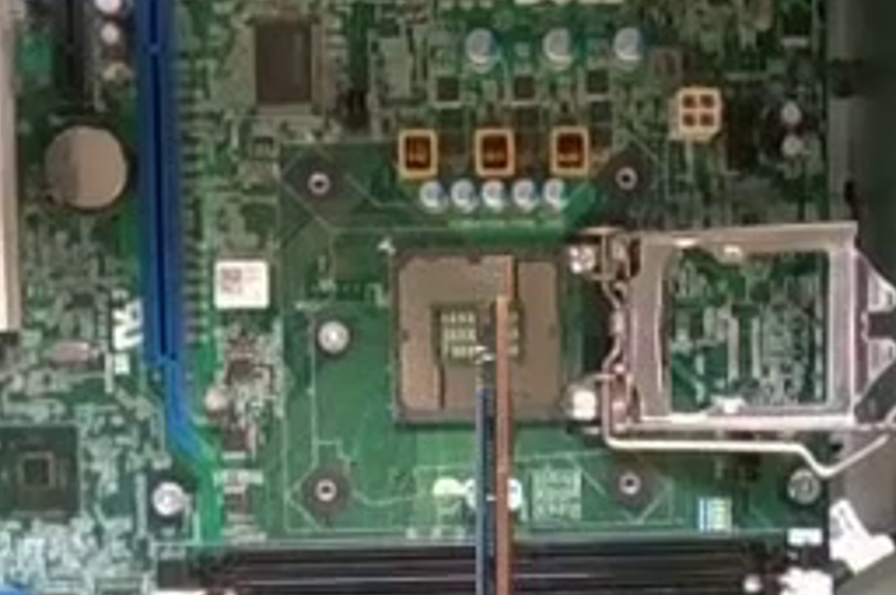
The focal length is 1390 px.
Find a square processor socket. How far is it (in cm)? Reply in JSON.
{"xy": [442, 288], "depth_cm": 33.9}
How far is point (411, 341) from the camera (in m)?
0.340
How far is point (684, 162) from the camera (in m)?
0.338
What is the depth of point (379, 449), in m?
0.343
